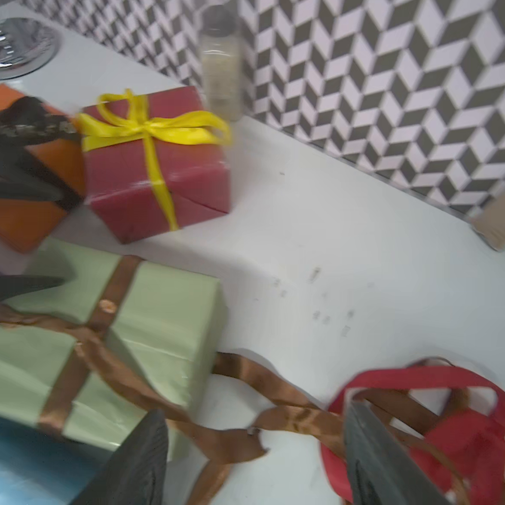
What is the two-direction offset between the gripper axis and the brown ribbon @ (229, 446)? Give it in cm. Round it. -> Left: 0 cm; down: 16 cm
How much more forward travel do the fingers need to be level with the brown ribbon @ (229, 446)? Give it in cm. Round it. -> 9 cm
